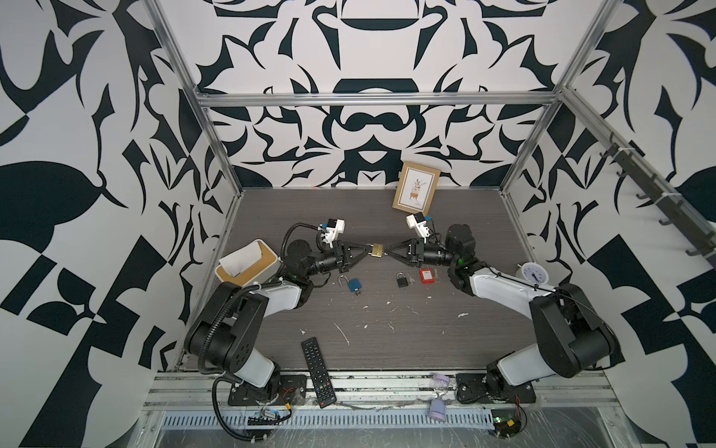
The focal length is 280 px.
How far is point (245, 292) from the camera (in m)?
0.51
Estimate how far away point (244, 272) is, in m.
0.92
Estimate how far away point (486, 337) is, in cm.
84.6
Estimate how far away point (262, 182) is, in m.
1.26
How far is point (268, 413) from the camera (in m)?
0.72
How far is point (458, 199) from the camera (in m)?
1.29
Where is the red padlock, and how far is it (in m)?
(427, 276), 0.961 m
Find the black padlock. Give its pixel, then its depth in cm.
(402, 280), 96.3 cm
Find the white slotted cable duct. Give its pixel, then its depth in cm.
(360, 420), 71.6 cm
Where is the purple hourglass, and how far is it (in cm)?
(437, 412), 69.9 cm
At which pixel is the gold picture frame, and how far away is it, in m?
(416, 187), 1.118 m
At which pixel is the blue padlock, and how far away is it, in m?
(353, 283), 0.961 m
